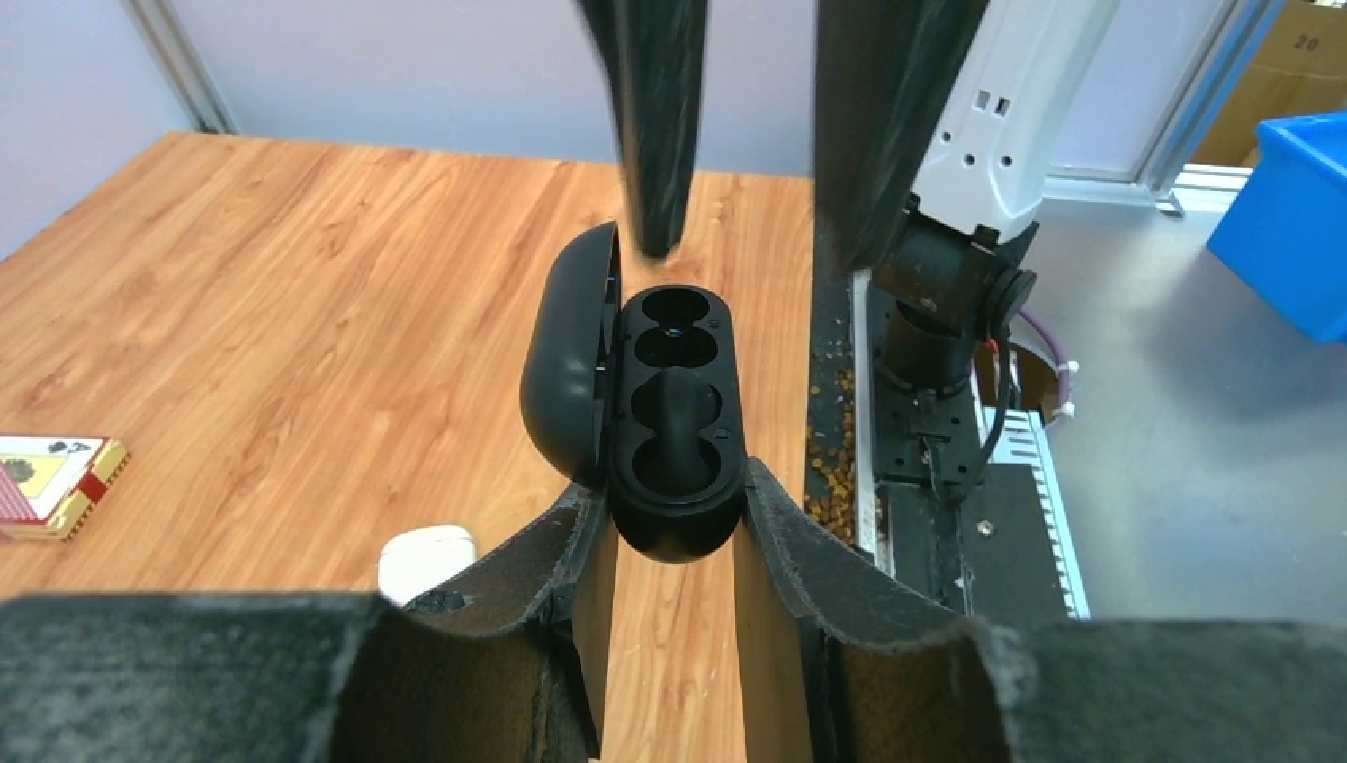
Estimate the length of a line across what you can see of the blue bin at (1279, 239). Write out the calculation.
Physical size: about 14.7 cm
Opposite edges: (1277, 120), (1277, 309)
Apparent size = 309 - 120 = 189 px
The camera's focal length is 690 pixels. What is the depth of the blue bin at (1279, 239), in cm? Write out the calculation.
Distance = focal length * physical size / apparent size = 690 * 14.7 / 189 = 53.7 cm
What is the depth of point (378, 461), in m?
0.458
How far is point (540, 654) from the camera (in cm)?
6.0
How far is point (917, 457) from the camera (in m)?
0.454
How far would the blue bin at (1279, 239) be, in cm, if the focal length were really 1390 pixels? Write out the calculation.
Distance = focal length * physical size / apparent size = 1390 * 14.7 / 189 = 108.1 cm
